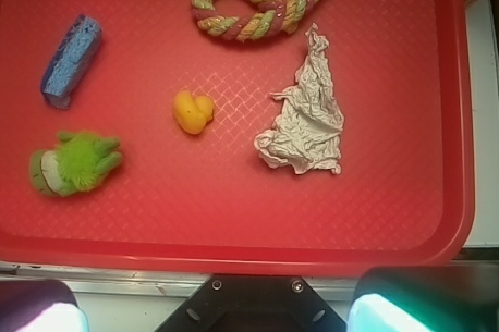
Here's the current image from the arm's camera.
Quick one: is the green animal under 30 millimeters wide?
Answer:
No
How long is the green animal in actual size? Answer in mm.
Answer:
67 millimeters
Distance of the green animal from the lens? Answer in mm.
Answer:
256 millimeters
